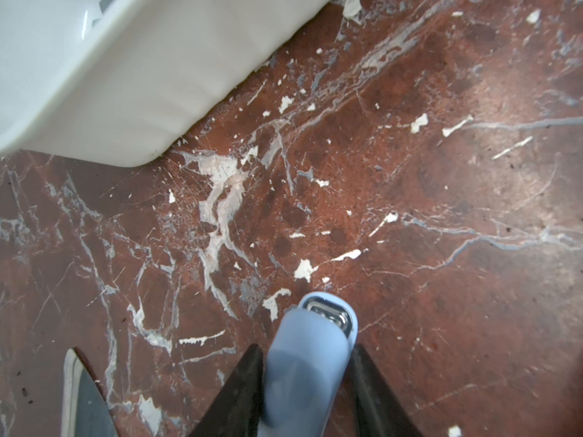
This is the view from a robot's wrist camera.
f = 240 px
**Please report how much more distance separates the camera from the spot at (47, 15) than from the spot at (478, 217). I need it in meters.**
0.083 meters

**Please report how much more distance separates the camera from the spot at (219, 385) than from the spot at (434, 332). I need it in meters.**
0.037 meters

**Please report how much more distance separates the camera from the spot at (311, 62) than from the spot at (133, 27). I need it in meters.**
0.042 meters

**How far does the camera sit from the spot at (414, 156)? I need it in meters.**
0.104 meters

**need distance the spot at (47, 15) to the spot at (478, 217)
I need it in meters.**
0.283 meters

